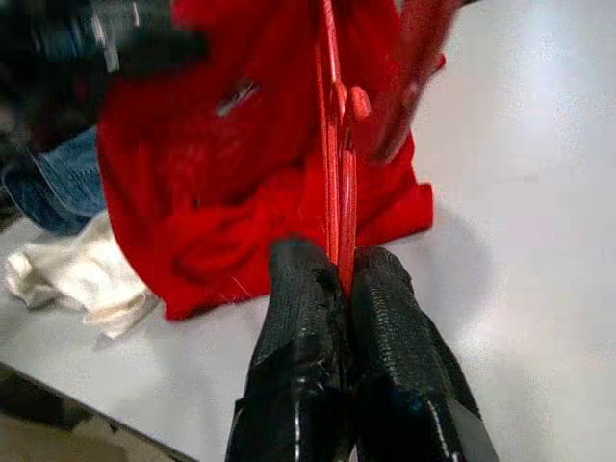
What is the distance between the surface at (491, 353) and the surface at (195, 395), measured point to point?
0.148 m
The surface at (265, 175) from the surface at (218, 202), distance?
0.035 m
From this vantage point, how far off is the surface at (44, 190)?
0.468 m
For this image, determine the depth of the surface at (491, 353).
0.158 m
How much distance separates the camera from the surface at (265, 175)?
0.253 m
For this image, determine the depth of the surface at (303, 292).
0.068 m
